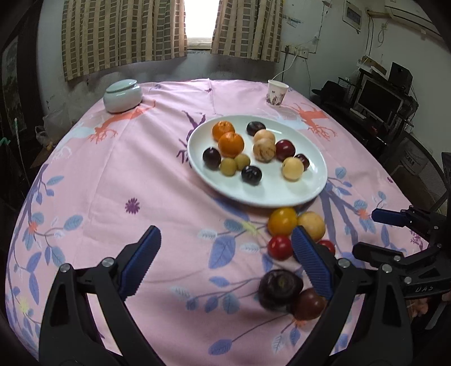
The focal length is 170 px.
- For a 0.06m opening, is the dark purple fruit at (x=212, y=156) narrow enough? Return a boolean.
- true
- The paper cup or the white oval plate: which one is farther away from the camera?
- the paper cup
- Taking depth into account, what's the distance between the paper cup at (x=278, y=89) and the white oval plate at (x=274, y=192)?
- 0.385m
